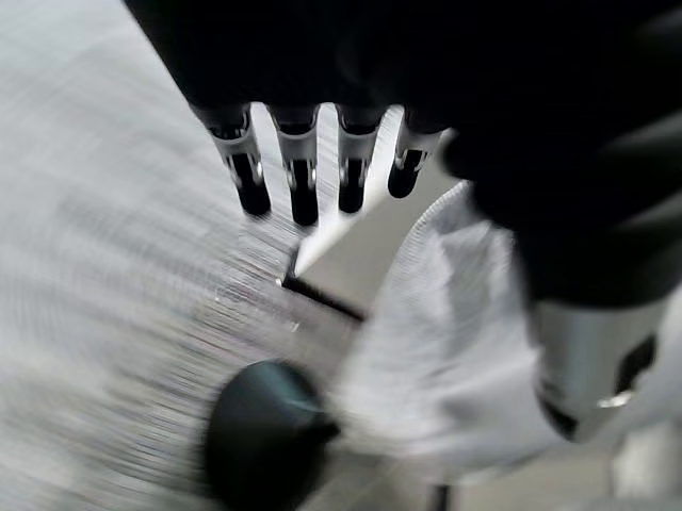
Depth-wise, which is further back, the point at (12, 266) or the point at (76, 131)? point at (76, 131)
Depth-wise, which is further back, the point at (78, 319) or the point at (254, 168)? point at (78, 319)
The point at (264, 372): less than 40 cm from camera? Return a boolean. false
What distance separates the point at (201, 358) from the camera in cm? 56.9
